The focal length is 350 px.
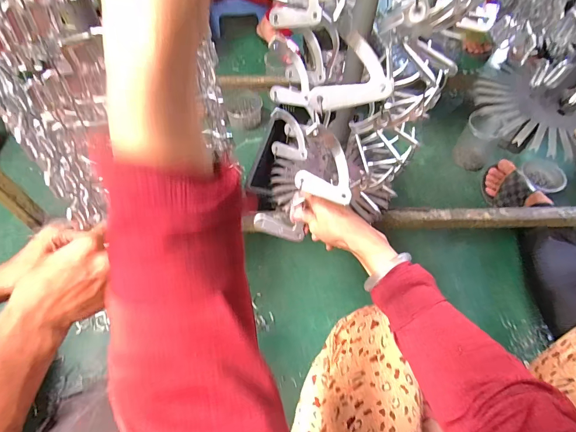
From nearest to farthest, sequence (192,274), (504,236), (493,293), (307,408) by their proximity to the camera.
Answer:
1. (192,274)
2. (307,408)
3. (493,293)
4. (504,236)

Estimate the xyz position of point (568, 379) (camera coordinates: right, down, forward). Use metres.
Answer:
(0.301, 0.176, 0.364)

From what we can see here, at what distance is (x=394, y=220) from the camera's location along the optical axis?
28.23 inches

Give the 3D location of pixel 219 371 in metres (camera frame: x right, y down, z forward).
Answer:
(-0.036, 0.082, 0.184)

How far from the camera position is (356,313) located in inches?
21.08

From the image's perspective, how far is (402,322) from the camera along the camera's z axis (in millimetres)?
357

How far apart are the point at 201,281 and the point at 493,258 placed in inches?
32.53

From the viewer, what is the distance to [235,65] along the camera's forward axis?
1.31 metres

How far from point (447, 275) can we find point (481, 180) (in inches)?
12.44

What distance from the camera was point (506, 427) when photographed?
277mm

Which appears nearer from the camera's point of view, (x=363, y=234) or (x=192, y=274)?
(x=192, y=274)

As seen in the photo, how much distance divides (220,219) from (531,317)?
2.729 ft

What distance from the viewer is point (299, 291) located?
79.1 centimetres

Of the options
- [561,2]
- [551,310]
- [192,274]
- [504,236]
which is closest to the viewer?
[192,274]

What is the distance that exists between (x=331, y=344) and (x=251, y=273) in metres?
0.32

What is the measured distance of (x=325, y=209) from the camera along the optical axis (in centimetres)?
43.2

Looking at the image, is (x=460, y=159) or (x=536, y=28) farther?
(x=460, y=159)

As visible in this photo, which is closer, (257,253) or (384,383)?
(384,383)

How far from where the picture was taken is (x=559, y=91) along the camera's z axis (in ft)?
1.48

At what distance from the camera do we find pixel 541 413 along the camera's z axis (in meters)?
0.26

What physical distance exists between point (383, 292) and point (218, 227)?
250mm

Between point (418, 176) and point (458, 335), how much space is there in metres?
0.70

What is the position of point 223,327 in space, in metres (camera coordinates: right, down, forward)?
(-0.033, 0.058, 0.182)
